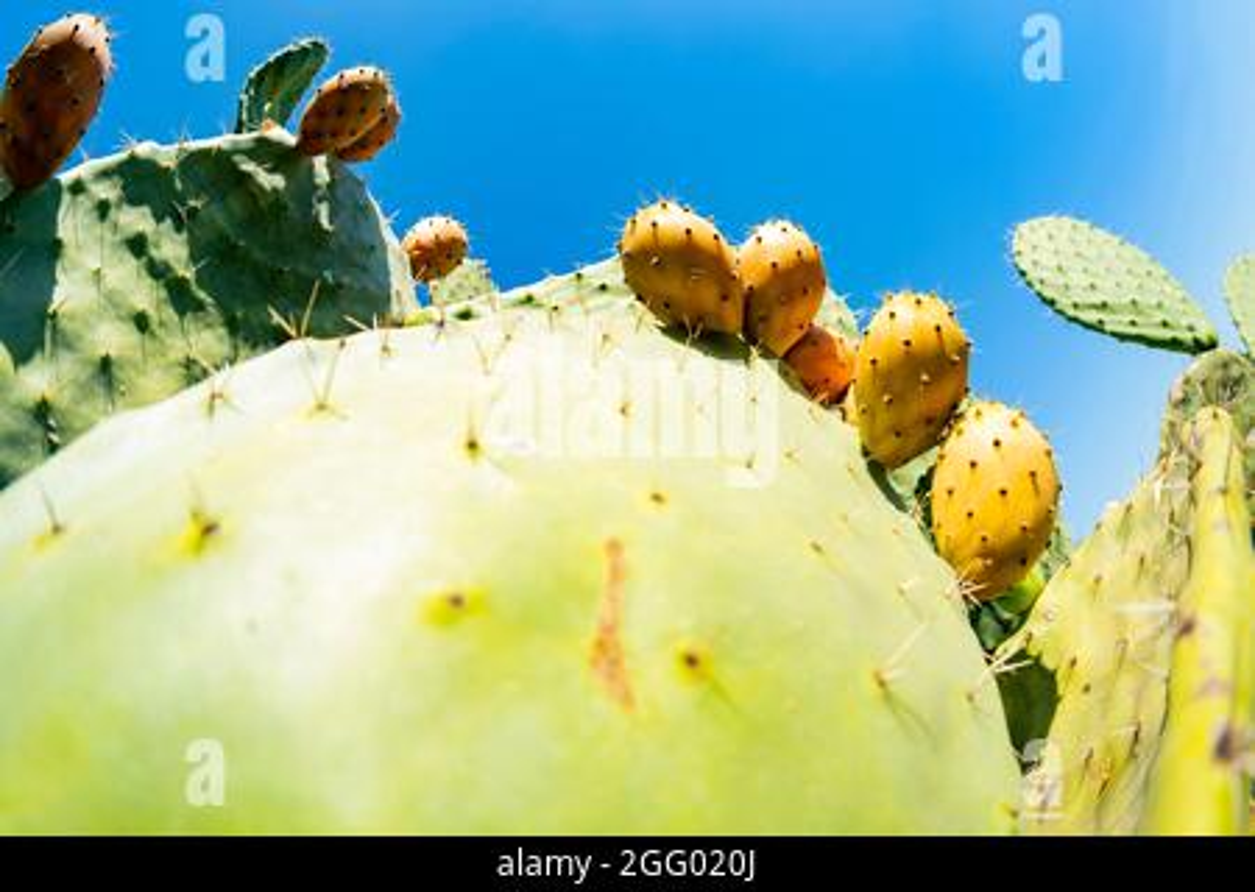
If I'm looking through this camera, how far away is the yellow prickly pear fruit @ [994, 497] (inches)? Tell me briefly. Around 26.1in.
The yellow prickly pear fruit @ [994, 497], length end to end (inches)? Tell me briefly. Approximately 2.8in.
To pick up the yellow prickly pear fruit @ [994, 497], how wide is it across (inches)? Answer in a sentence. It's about 1.8in across.
